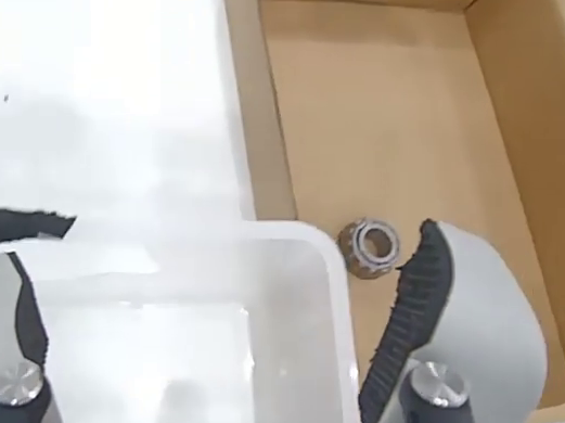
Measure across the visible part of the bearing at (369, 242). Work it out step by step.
True size ≈ 3.6 cm
Endpoints: (360, 219), (382, 275)
Size in the image = √((382 - 360)² + (275 - 219)²) = 60 px
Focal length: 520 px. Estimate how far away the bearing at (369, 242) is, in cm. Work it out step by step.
Depth = focal length × true size / size in the image = 520 × 3.6 / 60 = 31.2 cm
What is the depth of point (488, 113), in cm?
38.0
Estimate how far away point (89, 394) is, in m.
0.28
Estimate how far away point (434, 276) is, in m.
0.10
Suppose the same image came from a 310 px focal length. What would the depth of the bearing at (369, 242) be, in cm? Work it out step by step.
Depth = focal length × true size / size in the image = 310 × 3.6 / 60 = 18.6 cm
